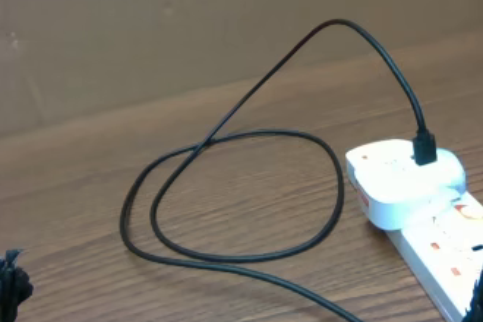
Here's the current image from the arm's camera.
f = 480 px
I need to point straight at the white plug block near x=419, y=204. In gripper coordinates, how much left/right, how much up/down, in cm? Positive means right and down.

11.0, 11.5

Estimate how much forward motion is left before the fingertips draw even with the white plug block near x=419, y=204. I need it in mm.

181

